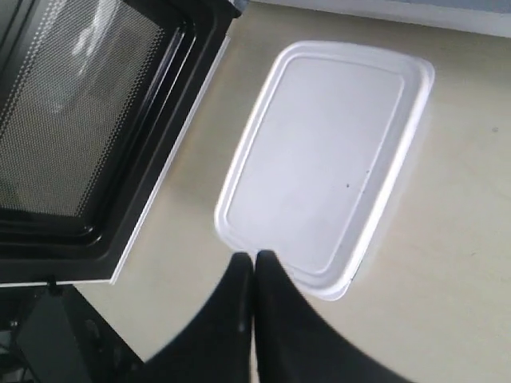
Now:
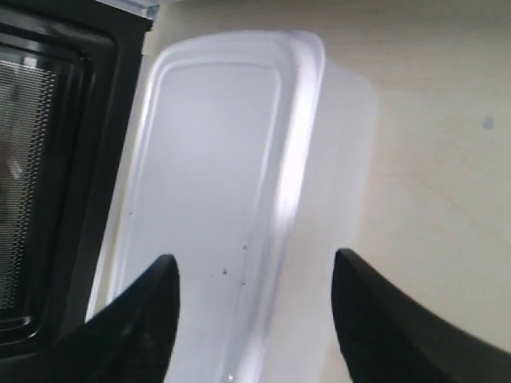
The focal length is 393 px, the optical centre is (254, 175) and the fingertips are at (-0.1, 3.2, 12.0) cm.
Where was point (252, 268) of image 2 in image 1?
[372, 184]
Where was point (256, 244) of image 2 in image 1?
[377, 170]
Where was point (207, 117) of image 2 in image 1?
[336, 93]
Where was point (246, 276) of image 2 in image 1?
[366, 188]
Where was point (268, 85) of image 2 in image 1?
[394, 84]
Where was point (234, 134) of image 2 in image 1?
[362, 107]
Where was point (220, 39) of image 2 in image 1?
[353, 48]
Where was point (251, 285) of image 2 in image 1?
[369, 194]
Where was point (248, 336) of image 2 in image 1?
[364, 223]
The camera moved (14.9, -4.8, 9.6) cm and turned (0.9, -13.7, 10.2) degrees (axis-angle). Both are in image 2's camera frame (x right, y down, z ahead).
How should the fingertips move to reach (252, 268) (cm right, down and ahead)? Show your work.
Same point in image 1: (372, 184)
Lens distortion: small
Without the rotation = (372, 184) rotated by (-0.9, 13.7, -10.2) degrees = (484, 159)
Disparity in x = 484 - 252 = 232 px
Pixels from centre = 484 - 254 = 230 px
Depth = (focal length × move right - pixels from centre × move ahead) / disparity = (393 × 14.9 - 230 × 9.6) / 232 = (5855.7 - 2208) / 232 = 3647.7 / 232 = 15.7 cm
Right of the camera = (x - centre x) × depth / focal length = (252 - 254) × 15.7 / 393 = -0.1 cm
Down from the camera = (y - centre y) × depth / focal length = (268 - 175) × 15.7 / 393 = 3.7 cm
From the fingertips = (right, down, depth) - fingertips = (-0.1, 3.7, 15.7) - (-0.1, 3.2, 12.0) = (0.0, 0.5, 3.7) cm
If I closed now, would that point be between the fingertips? no
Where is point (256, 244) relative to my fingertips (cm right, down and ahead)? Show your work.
Same point in image 1: (377, 170)
Lens distortion: small
Without the rotation = (377, 170) rotated by (-0.9, 13.7, -10.2) degrees = (487, 143)
Disparity in x = 487 - 256 = 231 px
Pixels from centre = 487 - 254 = 233 px
Depth = (focal length × move right - pixels from centre × move ahead) / disparity = (393 × 14.9 - 233 × 9.6) / 231 = (5855.7 - 2236.8) / 231 = 3618.9 / 231 = 15.7 cm
Right of the camera = (x - centre x) × depth / focal length = (256 - 254) × 15.7 / 393 = 0.1 cm
Down from the camera = (y - centre y) × depth / focal length = (244 - 175) × 15.7 / 393 = 2.8 cm
From the fingertips = (right, down, depth) - fingertips = (0.1, 2.8, 15.7) - (-0.1, 3.2, 12.0) = (0.2, -0.4, 3.7) cm
If I closed now, would that point be between the fingertips? no
